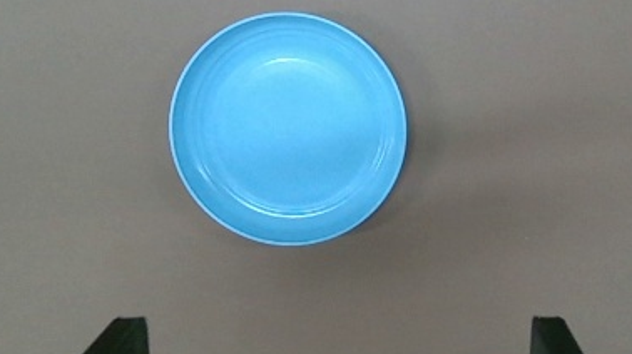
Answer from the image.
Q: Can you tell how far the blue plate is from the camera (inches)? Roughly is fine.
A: 22 in
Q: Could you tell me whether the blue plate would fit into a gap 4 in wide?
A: No
